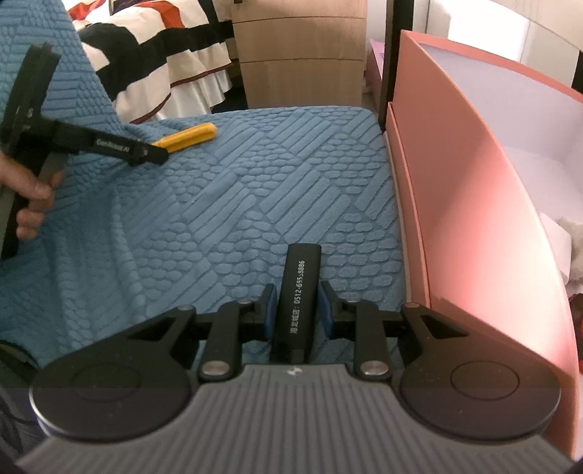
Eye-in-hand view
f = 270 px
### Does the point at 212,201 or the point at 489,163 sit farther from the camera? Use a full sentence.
Ranking the point at 212,201 and the point at 489,163 by depth, the farther comes out as the point at 212,201.

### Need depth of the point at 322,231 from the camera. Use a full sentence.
Along the camera's viewing axis, the point at 322,231 is 20 cm out.

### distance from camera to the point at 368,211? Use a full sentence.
The depth at the point at 368,211 is 21 cm.

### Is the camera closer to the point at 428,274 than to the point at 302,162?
yes

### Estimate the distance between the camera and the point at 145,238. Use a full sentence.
From where the picture was taken, the point at 145,238 is about 22 cm away.

